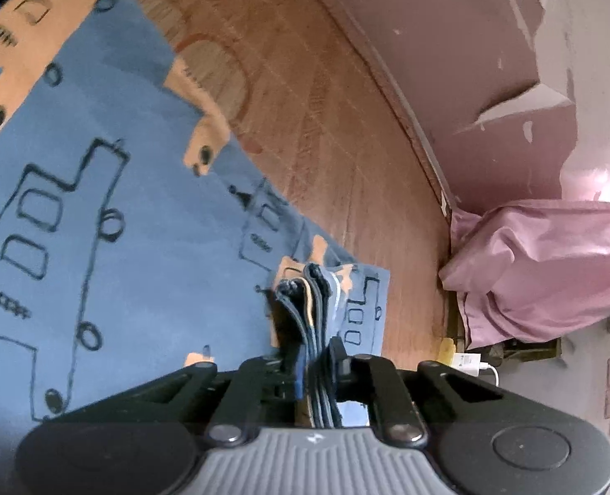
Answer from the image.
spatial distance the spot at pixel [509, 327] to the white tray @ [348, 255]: can't see any white tray
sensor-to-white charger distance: 53 cm
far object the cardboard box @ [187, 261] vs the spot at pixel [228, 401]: can't see any cardboard box
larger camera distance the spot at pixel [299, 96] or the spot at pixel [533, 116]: the spot at pixel [533, 116]
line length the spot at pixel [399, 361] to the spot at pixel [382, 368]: 31 cm
